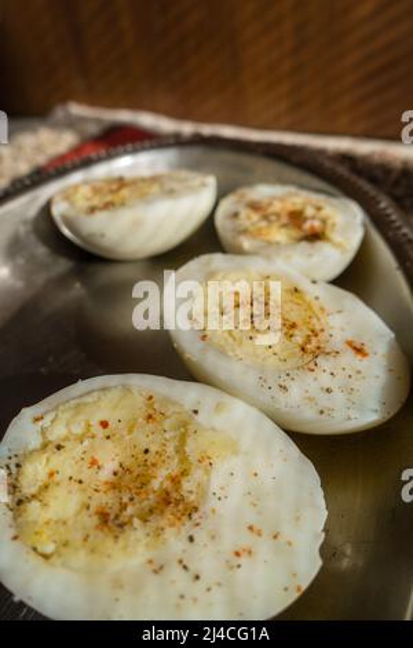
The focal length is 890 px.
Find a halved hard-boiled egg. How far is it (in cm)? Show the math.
Pixel: (134, 213)
Edge pixels: (55, 222), (214, 201)
Size in pixels = sqrt((214 - 55)**2 + (222 - 201)**2) = 160 px
True size ~ 5.0 cm
Depth = focal length * true size / size in pixels = 890 * 5.0 / 160 = 27.8 cm
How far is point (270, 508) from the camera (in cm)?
20.1
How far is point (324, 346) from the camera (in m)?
0.233
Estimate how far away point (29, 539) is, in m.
0.196
